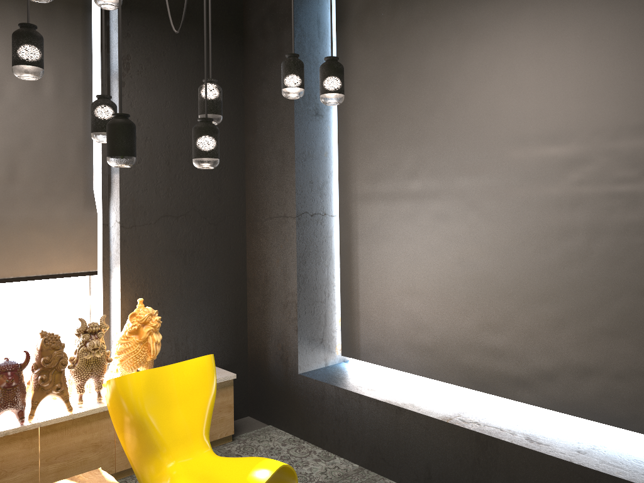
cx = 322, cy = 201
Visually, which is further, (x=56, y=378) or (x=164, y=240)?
(x=164, y=240)

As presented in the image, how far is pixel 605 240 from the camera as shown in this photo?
301 centimetres

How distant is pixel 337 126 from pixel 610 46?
7.15ft

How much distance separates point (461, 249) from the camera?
3696mm

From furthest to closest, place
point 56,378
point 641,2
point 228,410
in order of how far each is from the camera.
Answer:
point 228,410, point 56,378, point 641,2

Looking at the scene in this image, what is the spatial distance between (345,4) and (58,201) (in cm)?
268

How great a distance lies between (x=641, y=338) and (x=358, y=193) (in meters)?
2.19

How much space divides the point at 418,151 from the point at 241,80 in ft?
5.81

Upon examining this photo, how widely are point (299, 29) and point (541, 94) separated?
1975mm

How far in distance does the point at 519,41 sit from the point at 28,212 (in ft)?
11.3

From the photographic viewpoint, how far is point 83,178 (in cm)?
413

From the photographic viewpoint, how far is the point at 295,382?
431 cm

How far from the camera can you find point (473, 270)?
363 cm

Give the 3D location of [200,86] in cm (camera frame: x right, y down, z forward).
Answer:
(-62, -59, 285)

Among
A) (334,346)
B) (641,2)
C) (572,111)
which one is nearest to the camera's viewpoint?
(641,2)

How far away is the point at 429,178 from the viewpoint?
3.89m

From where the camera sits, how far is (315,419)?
4.14 m

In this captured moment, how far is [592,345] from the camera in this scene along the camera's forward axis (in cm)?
307

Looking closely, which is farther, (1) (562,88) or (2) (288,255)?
(2) (288,255)

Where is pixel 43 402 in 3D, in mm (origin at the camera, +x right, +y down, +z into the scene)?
(-1816, 1315, 3629)

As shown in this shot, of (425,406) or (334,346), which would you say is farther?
(334,346)

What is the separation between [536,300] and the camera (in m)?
3.31

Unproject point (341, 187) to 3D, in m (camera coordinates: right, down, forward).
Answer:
(0.16, -0.11, 4.55)
